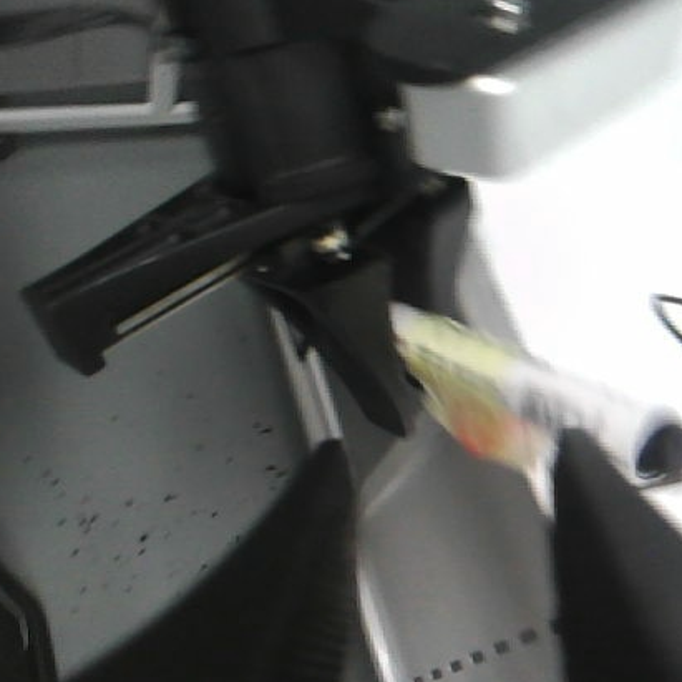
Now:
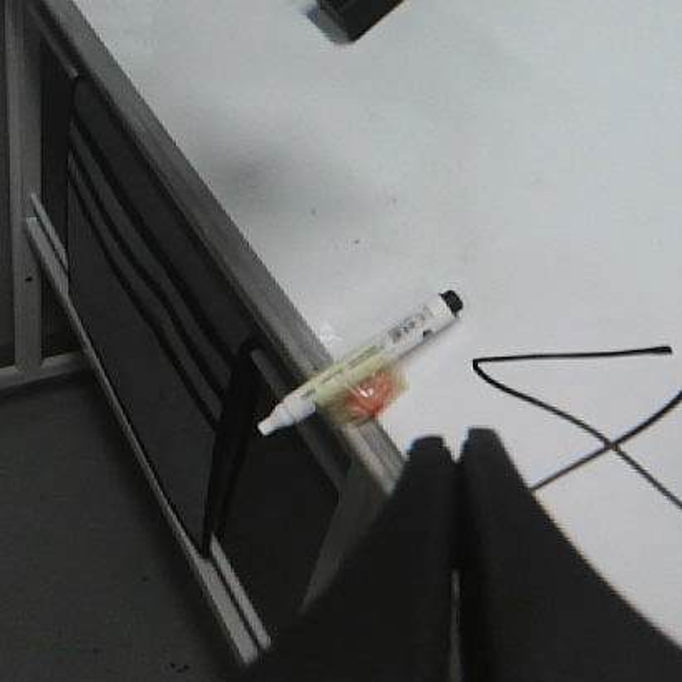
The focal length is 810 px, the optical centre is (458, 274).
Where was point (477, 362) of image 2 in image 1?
[660, 300]
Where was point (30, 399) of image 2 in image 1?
[156, 142]
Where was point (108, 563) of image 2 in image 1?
[211, 318]
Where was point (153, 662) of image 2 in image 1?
[239, 419]
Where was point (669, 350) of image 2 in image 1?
out of view
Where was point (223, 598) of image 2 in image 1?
[312, 403]
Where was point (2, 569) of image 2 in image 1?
hidden
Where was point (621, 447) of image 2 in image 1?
out of view
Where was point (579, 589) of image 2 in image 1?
on the gripper
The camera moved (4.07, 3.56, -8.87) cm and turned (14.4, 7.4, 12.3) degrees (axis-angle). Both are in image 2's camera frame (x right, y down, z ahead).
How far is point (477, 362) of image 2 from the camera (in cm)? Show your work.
Match in image 1: (660, 300)
Lens distortion: small
With the camera's turn undone = (660, 300) rotated by (-14.4, -7.4, -12.3) degrees = (580, 472)
Disparity in y = 472 - 362 = 110 px
Pixels from centre = 472 - 274 = 198 px
Depth = (focal length * move down - pixels from centre * move ahead) / disparity = (810 * 3.56 - 198 * (-8.87)) / 110 = (2883.6 - (-1756.26)) / 110 = 4639.86 / 110 = 42.2 cm
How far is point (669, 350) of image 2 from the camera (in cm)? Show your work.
Match in image 1: out of view, so can't triangulate
Depth by eye ≈ 39.4 cm
